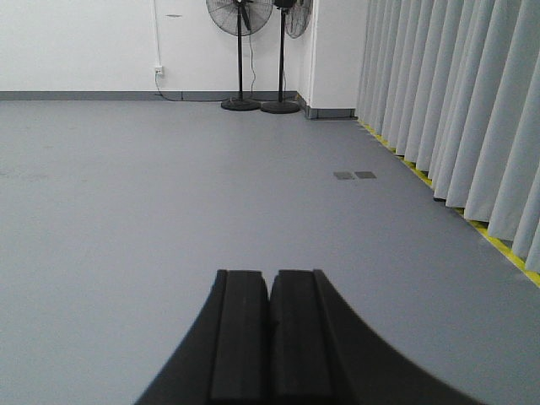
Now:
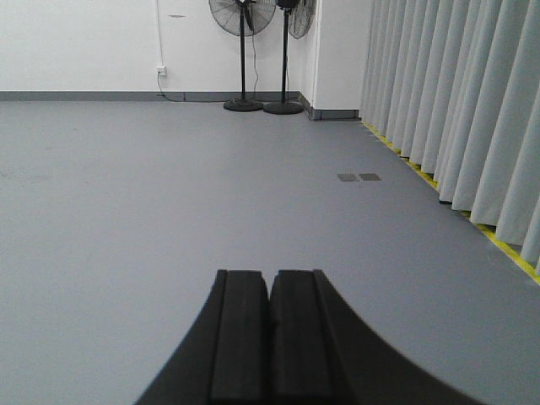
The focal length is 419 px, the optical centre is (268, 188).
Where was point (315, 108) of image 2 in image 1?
[311, 107]
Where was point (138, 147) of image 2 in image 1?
[136, 146]
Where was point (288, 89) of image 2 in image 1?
[285, 89]
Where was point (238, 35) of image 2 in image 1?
[235, 34]
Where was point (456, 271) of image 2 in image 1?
[450, 266]
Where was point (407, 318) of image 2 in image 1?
[400, 312]
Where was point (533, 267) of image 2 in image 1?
[524, 261]
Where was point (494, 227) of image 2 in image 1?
[486, 223]
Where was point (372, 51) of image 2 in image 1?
[368, 50]
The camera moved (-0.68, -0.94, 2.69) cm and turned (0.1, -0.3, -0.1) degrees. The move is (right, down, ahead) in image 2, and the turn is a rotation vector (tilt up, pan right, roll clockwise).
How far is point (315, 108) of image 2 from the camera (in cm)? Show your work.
Match in image 1: (311, 107)
Lens distortion: small
Corrected for the turn = (311, 107) rotated by (-0.1, 0.3, 0.1) degrees = (313, 108)
Disparity in x = 313 - 315 = -2 px, too small to triangulate
Depth by eye ~ 364.4 cm
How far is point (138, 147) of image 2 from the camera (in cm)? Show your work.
Match in image 1: (136, 146)
Lens distortion: small
Corrected for the turn = (136, 146) rotated by (-0.1, 0.3, 0.1) degrees = (139, 147)
Disparity in x = 139 - 138 = 1 px, too small to triangulate
Depth by eye ~ 298.7 cm
